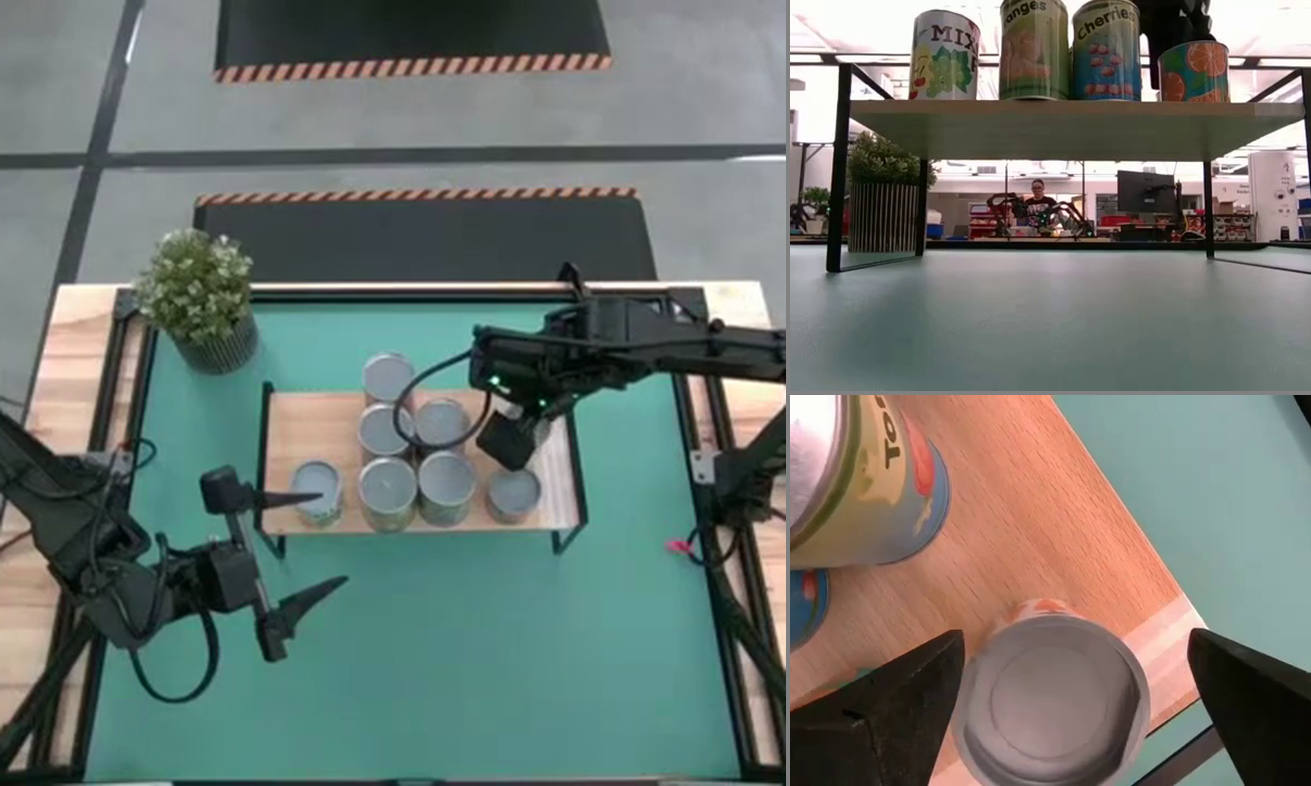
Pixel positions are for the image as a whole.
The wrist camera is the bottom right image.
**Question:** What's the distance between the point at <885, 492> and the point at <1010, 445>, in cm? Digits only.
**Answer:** 8.7

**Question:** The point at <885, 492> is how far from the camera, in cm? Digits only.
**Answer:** 9.1

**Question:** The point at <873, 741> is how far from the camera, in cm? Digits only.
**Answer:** 6.2

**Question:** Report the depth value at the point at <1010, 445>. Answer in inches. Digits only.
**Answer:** 6.4

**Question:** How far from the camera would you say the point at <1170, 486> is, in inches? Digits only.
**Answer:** 12.3

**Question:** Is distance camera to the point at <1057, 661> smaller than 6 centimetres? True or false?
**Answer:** False.

